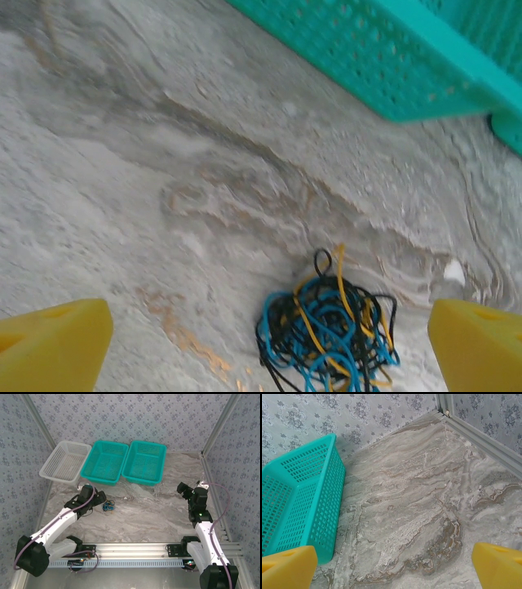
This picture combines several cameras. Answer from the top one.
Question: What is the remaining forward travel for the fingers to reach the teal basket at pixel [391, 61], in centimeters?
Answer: 12.9 centimeters

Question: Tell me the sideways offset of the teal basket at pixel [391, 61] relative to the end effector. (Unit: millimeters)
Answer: right: 70 millimeters

